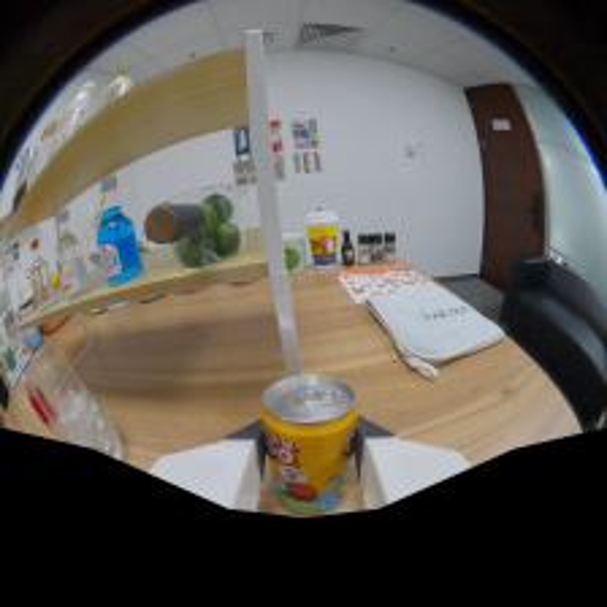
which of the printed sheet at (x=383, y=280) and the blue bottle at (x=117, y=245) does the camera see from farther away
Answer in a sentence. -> Checking the printed sheet at (x=383, y=280) against the blue bottle at (x=117, y=245), the farther from the camera turns out to be the printed sheet.
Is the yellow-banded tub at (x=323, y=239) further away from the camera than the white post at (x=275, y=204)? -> yes
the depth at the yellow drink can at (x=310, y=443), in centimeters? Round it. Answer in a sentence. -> Measured from the camera, the yellow drink can at (x=310, y=443) is 10 cm away.
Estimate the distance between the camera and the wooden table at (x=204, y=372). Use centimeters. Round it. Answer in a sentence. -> From where the picture was taken, the wooden table at (x=204, y=372) is about 29 cm away.
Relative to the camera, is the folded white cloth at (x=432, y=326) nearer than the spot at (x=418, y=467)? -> no
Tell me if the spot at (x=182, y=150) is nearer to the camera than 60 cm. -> no
